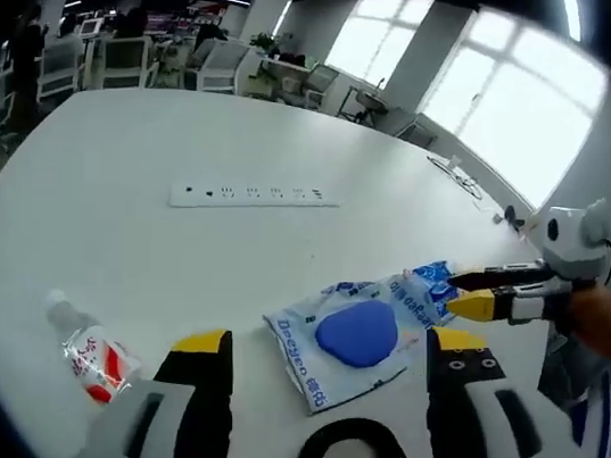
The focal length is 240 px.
Figure out whether the point at column 465, row 325 or the point at column 292, row 103 is nearer the camera.
The point at column 465, row 325

What's the camera depth reading for the point at column 329, row 382? Roughly is fine. Don't use digits.
One hundred ninety-three millimetres

Please estimate how far the point at column 329, row 382 lies from the point at column 506, row 242. Roughly is fine. Don't use digits.
One thousand twenty-seven millimetres

Which is farther away in this picture, the point at column 216, row 276 or the point at column 506, row 242?
The point at column 506, row 242

depth of the point at column 207, row 48
Roughly is fine. Don't use digits.
One thousand five hundred thirty-three millimetres

The point at column 292, row 103 is how far from the point at column 207, row 48? Roughly is fine. Don't use digits.
One thousand two hundred seventy millimetres

Can you estimate how far the point at column 465, row 325 is from the point at column 216, row 276? Roughly is fine. Don't use digits.
Three hundred ninety-four millimetres

